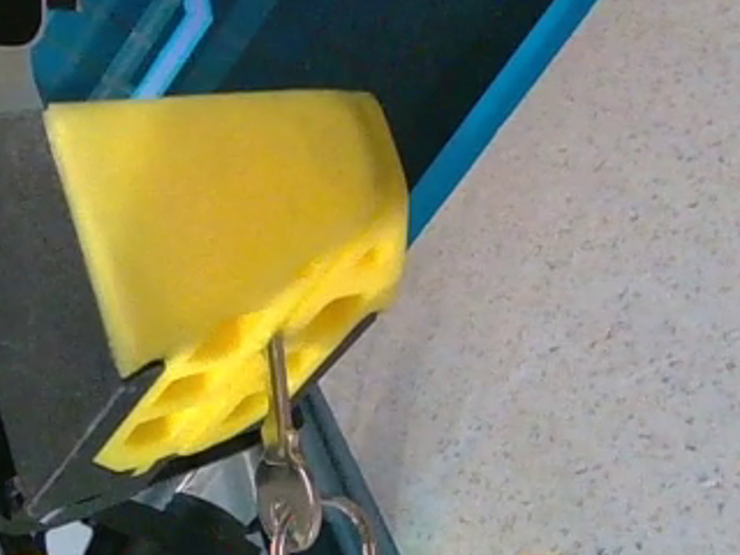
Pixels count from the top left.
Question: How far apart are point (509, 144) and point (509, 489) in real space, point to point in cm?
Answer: I get 26.6 centimeters.

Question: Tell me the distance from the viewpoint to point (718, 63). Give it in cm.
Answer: The depth is 49.9 centimeters.

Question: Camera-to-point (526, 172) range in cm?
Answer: Point (526, 172) sits about 59.7 centimeters away.

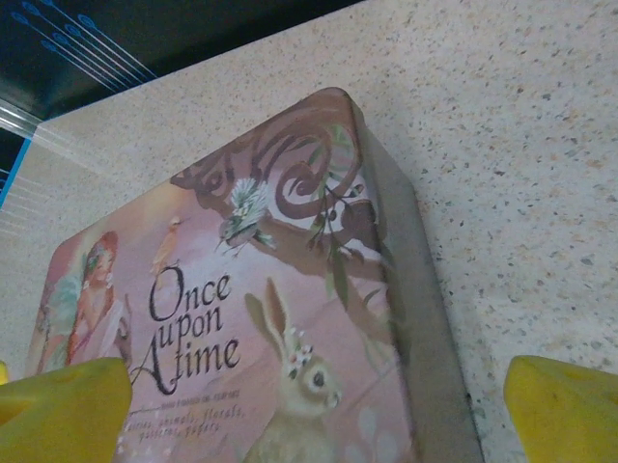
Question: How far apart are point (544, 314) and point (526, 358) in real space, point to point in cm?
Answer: I get 9.7 centimeters.

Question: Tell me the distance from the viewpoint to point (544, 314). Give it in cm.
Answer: The depth is 16.6 centimeters.

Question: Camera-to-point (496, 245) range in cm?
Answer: Point (496, 245) sits about 18.6 centimeters away.

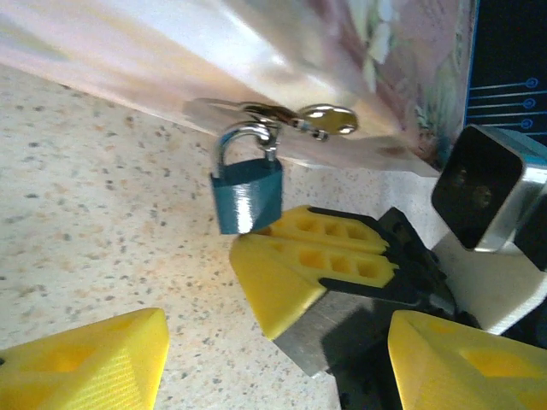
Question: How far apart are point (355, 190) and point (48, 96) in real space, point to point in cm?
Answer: I get 22.3 centimeters.

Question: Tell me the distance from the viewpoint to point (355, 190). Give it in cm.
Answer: The depth is 27.7 centimeters.

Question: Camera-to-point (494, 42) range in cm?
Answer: Point (494, 42) sits about 64.1 centimeters away.

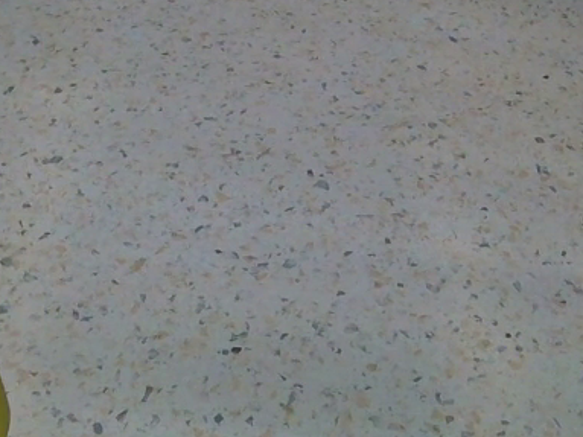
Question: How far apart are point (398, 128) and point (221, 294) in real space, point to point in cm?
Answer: I get 9.9 centimeters.

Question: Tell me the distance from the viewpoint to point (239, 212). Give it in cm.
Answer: The depth is 21.1 centimeters.

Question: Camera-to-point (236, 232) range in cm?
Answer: Point (236, 232) sits about 20.7 centimeters away.

